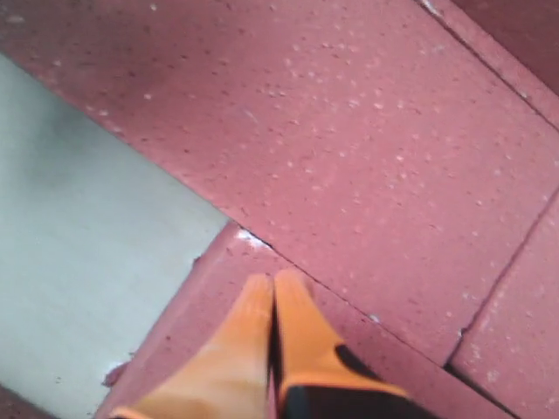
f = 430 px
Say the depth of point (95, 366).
Looks like 20.2 centimeters.
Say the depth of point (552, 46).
Looks like 17.1 centimeters.
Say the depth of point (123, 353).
Looks like 20.4 centimeters.
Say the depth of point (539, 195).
Looks like 19.6 centimeters.
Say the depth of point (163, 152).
Looks like 16.0 centimeters.
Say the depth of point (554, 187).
Looks like 19.7 centimeters.
